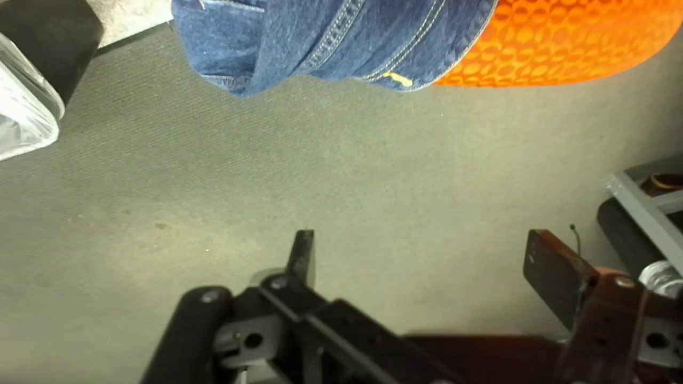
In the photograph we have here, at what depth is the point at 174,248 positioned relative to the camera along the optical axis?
1863mm

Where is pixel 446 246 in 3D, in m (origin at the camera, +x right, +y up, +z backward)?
(0.558, -0.292, -2.114)

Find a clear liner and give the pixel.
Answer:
(24, 117)

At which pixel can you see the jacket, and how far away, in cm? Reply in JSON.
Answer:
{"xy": [320, 42], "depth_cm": 27.8}

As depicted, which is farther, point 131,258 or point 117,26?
point 131,258

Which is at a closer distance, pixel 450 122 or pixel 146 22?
pixel 146 22

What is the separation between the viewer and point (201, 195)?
1.673 metres

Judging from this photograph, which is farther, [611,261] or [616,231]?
[611,261]

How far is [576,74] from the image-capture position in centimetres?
34.5

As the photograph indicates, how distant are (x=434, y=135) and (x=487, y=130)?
0.741 ft

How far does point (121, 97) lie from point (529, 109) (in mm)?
1522

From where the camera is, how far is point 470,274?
2.331 metres

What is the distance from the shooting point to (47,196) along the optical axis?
159.0 centimetres

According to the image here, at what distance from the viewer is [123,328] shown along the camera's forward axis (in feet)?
7.404

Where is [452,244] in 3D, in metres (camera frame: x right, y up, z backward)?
(0.586, -0.275, -2.099)

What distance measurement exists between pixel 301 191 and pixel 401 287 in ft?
3.219

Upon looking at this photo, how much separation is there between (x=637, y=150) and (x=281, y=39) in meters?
2.048

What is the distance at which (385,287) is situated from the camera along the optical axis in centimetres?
229.6

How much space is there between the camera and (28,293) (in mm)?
1977
